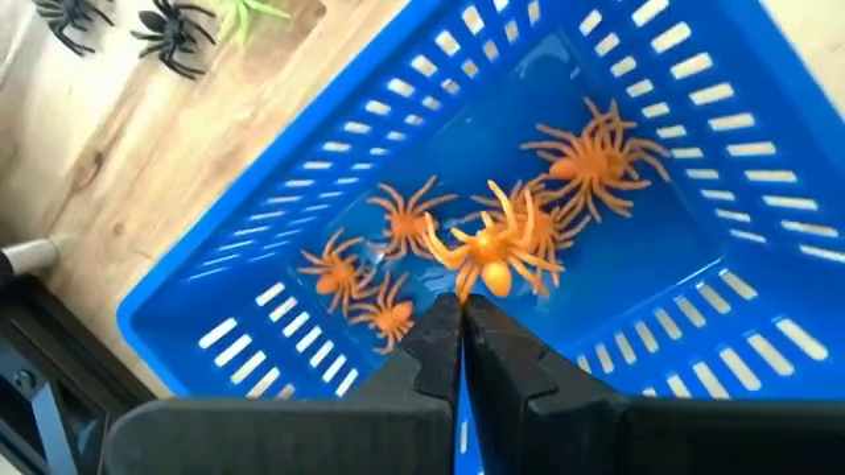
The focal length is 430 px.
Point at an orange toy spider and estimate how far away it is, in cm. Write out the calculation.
Position in the image: (336, 269)
Edge pixels: (324, 247), (362, 297)
Apparent size = sqrt((362 - 324)**2 + (297 - 247)**2) = 63 px
True size ~ 2.2 cm
Depth = focal length * true size / apparent size = 430 * 2.2 / 63 = 15.0 cm
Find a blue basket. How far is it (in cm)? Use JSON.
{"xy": [693, 309], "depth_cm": 12.2}
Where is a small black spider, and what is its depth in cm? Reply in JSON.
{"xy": [168, 25], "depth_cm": 14.6}
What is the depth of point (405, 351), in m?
0.07
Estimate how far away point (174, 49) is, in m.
0.15
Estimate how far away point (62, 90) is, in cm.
16.3
